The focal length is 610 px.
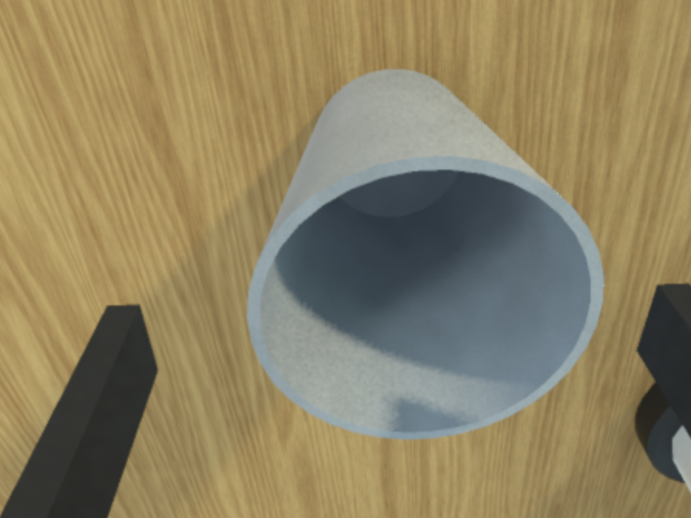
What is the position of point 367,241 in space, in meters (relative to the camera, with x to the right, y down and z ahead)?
(0.009, -0.007, 0.236)

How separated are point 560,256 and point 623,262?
12.8 cm

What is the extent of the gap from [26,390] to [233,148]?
6.74 inches

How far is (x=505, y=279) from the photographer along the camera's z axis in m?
0.19

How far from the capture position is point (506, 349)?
179 millimetres

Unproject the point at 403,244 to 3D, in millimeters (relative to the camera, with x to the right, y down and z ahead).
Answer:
(22, -6, 237)

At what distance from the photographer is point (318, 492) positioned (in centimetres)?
35.4

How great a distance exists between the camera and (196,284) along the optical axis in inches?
10.71

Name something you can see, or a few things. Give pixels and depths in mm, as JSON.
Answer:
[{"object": "cup", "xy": [418, 270], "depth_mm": 224}]

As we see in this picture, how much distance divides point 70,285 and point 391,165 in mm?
196

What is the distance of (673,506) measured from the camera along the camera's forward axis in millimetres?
369

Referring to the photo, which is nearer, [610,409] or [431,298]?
[431,298]

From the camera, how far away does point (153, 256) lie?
26.4cm

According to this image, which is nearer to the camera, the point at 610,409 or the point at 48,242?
the point at 48,242

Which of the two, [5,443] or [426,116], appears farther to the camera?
[5,443]

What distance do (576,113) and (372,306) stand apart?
0.353 ft

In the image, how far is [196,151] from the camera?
23.9cm

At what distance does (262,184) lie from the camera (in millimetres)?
246
